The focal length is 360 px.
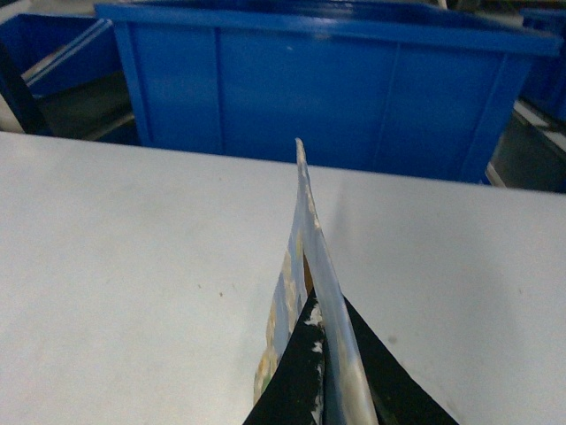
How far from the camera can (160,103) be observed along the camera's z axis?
0.420 metres

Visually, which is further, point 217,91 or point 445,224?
point 217,91

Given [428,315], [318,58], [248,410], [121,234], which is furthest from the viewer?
[318,58]

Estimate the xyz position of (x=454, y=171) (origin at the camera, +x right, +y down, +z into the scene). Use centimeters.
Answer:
(18.8, -5.6, 41.2)

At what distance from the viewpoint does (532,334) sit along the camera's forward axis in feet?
0.781

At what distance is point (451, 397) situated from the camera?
0.208 meters

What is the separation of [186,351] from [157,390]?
2.6cm

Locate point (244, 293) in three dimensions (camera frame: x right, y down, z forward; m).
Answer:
(-0.034, 0.053, 0.256)

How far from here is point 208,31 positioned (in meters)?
0.361

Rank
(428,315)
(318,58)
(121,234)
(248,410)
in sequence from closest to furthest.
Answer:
(248,410)
(428,315)
(121,234)
(318,58)

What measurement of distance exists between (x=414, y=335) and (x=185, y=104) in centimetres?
34.5

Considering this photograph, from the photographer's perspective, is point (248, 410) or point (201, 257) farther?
point (201, 257)

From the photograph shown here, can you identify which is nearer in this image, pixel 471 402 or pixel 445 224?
pixel 471 402

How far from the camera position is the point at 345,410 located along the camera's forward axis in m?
0.069

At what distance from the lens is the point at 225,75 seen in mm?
387

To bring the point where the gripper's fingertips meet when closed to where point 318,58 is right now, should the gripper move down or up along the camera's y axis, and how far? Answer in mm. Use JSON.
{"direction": "up", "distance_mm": 185}

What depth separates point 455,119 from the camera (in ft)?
1.232

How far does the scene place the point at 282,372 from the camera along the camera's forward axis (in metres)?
0.068

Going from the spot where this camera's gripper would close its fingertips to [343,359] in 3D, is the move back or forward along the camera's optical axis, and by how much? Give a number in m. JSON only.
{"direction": "back", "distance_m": 0.027}

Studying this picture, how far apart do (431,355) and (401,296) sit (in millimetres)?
46

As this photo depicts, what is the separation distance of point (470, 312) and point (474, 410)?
6.7 centimetres

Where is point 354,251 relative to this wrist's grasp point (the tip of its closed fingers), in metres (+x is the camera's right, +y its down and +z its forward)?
(0.041, 0.003, 0.187)

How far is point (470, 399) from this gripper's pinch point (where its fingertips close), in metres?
0.166

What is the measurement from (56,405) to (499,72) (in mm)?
437

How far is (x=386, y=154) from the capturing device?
0.411 meters

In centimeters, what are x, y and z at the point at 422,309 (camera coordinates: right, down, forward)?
(9.2, 6.3, 25.0)

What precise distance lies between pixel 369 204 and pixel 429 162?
13.1 cm
